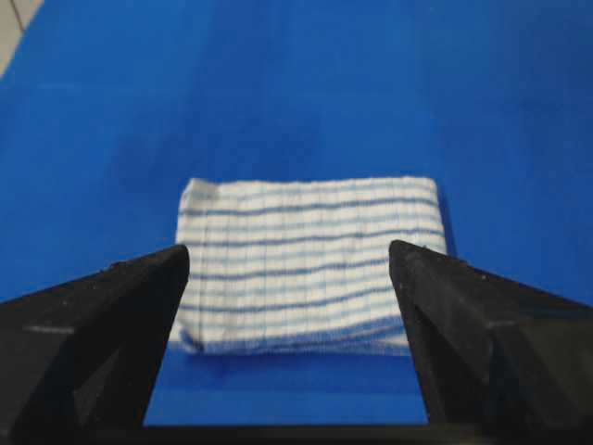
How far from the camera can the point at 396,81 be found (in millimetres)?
537

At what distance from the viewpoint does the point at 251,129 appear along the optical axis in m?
0.499

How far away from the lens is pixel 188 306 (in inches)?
14.39

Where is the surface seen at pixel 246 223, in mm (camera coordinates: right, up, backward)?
(-32, 5, -414)

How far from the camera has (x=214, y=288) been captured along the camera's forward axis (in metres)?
0.380

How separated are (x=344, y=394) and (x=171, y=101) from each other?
0.308 m

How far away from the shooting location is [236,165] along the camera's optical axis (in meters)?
0.471

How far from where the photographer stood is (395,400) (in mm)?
341

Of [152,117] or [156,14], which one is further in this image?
[156,14]

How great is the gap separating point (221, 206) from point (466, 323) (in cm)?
33.4

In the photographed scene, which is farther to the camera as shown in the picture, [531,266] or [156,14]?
[156,14]

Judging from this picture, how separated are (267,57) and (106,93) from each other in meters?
0.151

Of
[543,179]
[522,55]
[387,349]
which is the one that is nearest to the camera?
[387,349]

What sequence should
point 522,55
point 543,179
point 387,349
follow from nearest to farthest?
point 387,349 → point 543,179 → point 522,55

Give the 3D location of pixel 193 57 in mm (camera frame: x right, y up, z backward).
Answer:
(-94, 164, -569)

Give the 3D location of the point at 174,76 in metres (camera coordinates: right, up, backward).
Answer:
(-0.108, 0.142, -0.551)

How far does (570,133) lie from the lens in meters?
0.483

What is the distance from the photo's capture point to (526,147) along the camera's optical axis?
0.474 metres

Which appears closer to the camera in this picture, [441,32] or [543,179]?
[543,179]

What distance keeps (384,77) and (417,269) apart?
1.437ft

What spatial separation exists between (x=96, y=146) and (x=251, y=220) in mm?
162

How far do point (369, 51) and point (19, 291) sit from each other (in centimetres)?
36.9

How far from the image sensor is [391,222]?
0.408 m
